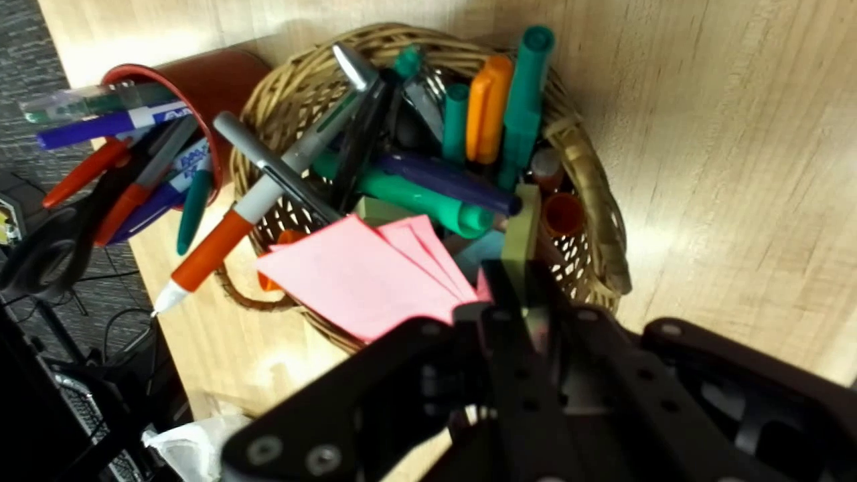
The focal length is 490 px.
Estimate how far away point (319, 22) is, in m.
0.304
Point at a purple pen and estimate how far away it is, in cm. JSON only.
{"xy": [418, 168], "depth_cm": 18.1}
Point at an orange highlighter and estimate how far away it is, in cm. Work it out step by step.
Position in the image: (489, 88)
Edge pixels: (468, 105), (504, 112)
Span in pixels = √((504 - 468)² + (112 - 105)²) = 37 px
True span ≈ 1.1 cm
Depth = focal length · true span / span in pixels = 490 · 1.1 / 37 = 14.6 cm
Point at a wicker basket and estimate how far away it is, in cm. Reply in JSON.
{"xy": [302, 88], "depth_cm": 19.8}
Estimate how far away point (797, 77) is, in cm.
23.3
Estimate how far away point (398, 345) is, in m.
0.112
